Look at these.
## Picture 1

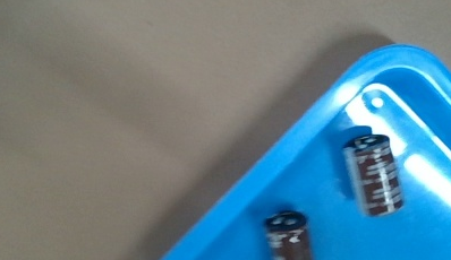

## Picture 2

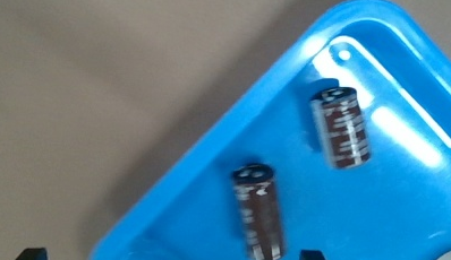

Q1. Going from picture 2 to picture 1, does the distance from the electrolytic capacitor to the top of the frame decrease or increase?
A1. Increase

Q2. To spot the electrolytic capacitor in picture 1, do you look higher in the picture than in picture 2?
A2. No

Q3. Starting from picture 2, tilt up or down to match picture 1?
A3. Up

